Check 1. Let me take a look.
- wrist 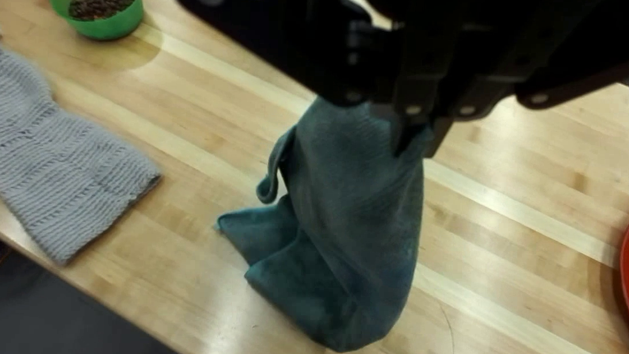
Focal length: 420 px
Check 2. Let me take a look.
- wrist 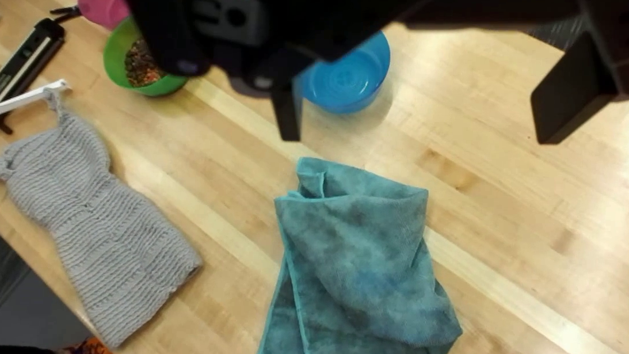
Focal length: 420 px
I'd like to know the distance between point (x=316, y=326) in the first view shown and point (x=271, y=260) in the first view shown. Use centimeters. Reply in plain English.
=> Looks like 6 cm.
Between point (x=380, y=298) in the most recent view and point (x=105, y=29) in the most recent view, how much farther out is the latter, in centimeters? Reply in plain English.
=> 20 cm.
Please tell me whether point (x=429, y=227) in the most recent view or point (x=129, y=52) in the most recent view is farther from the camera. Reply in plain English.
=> Point (x=129, y=52) in the most recent view sits farther back.
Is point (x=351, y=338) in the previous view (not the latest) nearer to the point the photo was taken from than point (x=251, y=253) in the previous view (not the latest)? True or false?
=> True
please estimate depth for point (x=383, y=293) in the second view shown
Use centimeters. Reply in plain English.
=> Around 39 cm.
